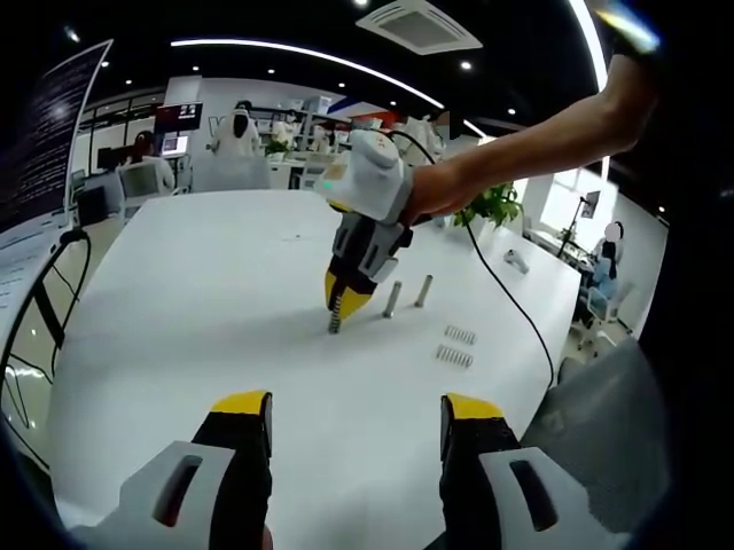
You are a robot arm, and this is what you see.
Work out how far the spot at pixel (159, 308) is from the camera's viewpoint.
Roughly 26.0 cm.
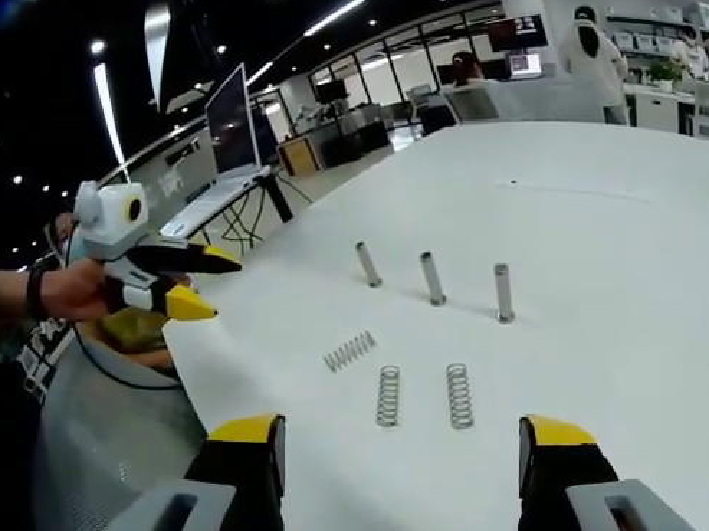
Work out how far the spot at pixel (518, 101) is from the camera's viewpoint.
Roughly 98.5 cm.
